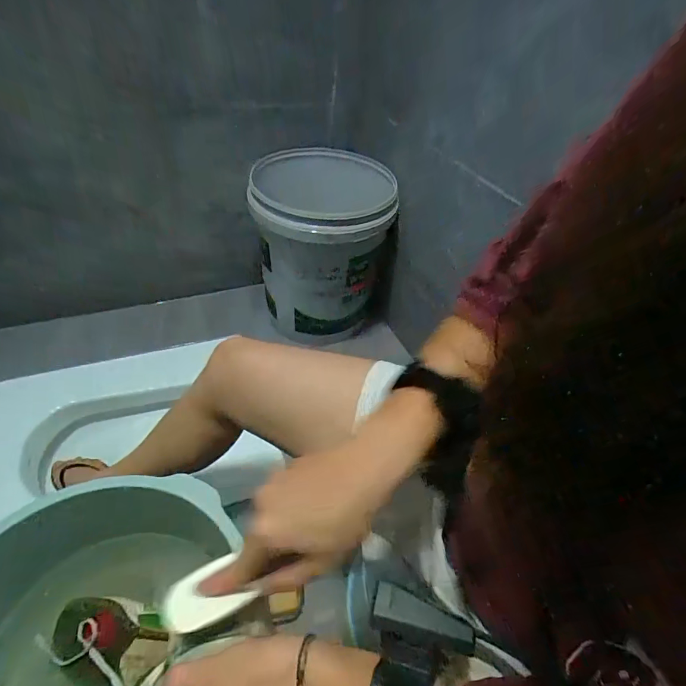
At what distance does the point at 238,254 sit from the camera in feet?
3.695

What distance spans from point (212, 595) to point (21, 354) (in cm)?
106.5

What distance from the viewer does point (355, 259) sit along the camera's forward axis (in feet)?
3.041

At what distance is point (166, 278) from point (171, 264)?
0.168 ft

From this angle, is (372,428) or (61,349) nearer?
(372,428)

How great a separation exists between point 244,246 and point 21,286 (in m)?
0.541

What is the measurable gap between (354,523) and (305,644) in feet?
0.317

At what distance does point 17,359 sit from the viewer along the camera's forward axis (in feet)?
3.365

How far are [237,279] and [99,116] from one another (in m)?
0.561

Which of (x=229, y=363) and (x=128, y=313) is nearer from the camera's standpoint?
(x=229, y=363)

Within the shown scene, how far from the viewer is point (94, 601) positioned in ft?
1.715

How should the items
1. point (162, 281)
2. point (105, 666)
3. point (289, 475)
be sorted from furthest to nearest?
point (162, 281)
point (105, 666)
point (289, 475)

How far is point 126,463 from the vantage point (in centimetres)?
65.0

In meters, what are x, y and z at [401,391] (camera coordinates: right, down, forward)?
(0.042, 0.036, 0.298)

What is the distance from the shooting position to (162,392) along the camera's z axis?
98.7 centimetres

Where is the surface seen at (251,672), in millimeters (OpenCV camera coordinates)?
(-57, 206, 250)

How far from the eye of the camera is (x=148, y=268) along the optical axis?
3.494 ft

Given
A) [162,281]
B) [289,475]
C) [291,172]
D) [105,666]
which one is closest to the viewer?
[289,475]

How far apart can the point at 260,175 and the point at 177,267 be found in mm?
348

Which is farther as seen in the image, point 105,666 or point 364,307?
point 364,307

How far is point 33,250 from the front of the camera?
89.9cm

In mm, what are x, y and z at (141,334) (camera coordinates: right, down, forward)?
(-603, -25, 1192)

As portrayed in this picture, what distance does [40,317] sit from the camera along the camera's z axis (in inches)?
40.65
